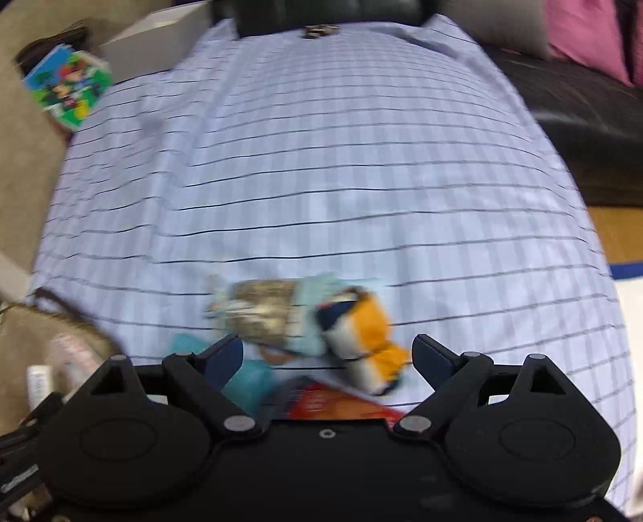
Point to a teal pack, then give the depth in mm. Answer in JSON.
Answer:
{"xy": [249, 382], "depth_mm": 234}

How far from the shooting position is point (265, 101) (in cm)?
44.5

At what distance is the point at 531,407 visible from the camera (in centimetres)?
5.8

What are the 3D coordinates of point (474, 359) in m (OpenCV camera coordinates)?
(0.051, 0.033, 0.093)

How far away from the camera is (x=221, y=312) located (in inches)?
10.81

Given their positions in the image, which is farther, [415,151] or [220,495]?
[415,151]

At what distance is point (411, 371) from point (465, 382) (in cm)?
18.9

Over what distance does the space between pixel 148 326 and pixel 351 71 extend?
0.528 metres

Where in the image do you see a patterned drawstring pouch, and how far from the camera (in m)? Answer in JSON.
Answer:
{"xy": [261, 313], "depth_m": 0.260}

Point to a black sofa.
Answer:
(583, 121)

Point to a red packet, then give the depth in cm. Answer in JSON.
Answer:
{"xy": [334, 406], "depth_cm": 20.1}

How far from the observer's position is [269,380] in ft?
0.804

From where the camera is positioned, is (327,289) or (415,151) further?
(415,151)

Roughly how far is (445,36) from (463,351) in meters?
0.778

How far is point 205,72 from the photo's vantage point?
0.477 meters

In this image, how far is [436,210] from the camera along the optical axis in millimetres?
314

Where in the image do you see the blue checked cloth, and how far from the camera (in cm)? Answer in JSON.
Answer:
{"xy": [322, 181], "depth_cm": 34.8}

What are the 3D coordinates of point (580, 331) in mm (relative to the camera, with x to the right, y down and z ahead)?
(267, 69, 228)

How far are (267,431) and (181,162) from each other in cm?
39.9

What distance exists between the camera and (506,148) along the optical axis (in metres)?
0.352

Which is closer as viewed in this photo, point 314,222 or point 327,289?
point 327,289

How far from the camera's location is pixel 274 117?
1.366 feet
